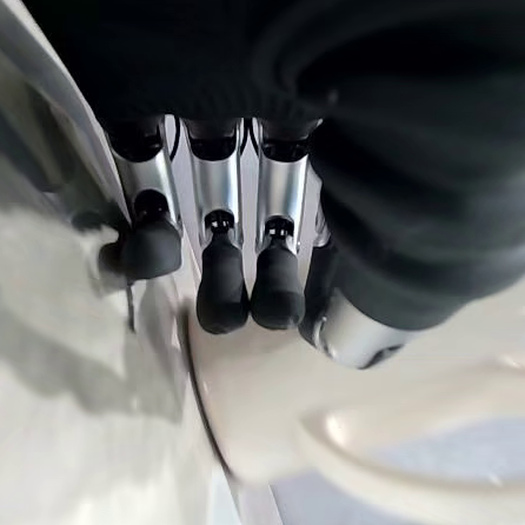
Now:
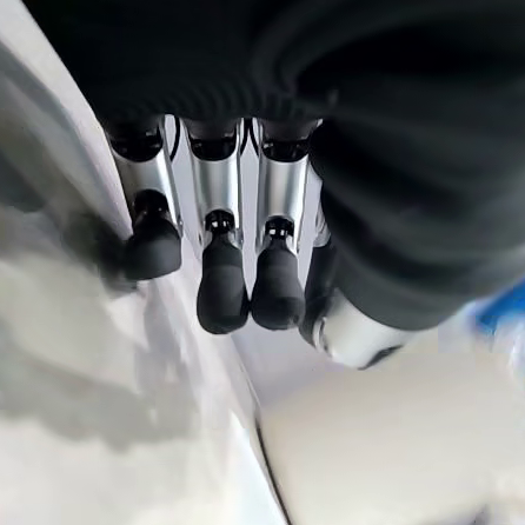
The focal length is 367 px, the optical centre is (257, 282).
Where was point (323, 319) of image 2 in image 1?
on the gripper
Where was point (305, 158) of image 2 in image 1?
on the gripper
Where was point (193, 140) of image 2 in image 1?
on the gripper
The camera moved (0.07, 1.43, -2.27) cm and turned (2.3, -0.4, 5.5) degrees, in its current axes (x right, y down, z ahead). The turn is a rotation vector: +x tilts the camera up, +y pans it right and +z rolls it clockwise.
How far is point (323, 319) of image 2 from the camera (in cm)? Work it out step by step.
Match in image 1: it moves with the camera, so can't triangulate
Estimated depth: about 11.0 cm
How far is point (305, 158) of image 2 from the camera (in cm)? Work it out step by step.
Match in image 1: it moves with the camera, so can't triangulate
Estimated depth: about 12.0 cm
